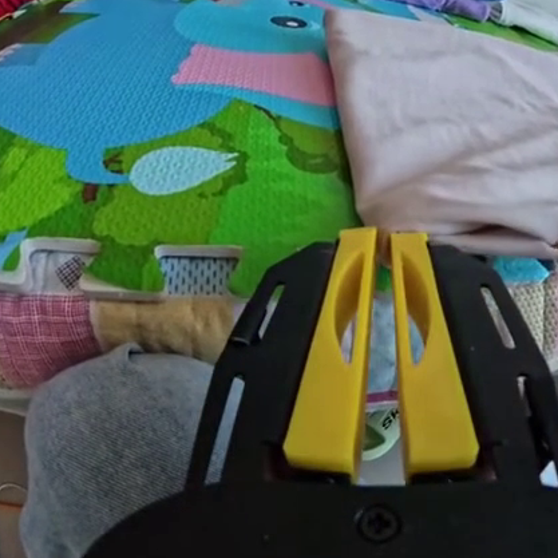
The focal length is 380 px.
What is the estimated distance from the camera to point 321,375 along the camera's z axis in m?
0.078

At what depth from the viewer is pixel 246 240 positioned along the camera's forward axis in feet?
0.640

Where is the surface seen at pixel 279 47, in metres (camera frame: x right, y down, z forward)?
(-0.011, -0.228, 0.334)

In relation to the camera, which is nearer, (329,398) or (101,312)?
(329,398)

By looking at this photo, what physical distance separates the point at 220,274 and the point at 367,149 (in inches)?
4.63

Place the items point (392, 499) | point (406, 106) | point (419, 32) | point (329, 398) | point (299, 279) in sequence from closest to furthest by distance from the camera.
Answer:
1. point (392, 499)
2. point (329, 398)
3. point (299, 279)
4. point (406, 106)
5. point (419, 32)

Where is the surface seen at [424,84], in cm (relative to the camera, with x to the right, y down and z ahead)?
(11.7, -16.4, 27.1)

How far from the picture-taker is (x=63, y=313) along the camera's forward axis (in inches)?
7.28

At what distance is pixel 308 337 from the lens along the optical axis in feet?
0.283

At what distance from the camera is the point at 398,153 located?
22.2 cm

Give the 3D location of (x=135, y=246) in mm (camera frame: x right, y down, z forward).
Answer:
(-73, -14, 188)

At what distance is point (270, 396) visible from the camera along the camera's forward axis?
7.7cm

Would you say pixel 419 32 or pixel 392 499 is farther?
pixel 419 32

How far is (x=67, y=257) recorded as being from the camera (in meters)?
0.193

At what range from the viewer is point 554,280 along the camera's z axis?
0.696 ft

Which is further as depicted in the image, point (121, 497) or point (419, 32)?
point (419, 32)

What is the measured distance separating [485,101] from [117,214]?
0.305 meters

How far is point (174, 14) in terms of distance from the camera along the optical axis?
1.239 feet

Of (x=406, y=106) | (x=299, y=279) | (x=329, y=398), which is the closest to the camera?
(x=329, y=398)

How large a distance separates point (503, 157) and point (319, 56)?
0.211 metres

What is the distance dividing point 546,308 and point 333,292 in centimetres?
20.6

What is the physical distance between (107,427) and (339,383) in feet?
0.318

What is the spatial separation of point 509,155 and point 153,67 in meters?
0.300
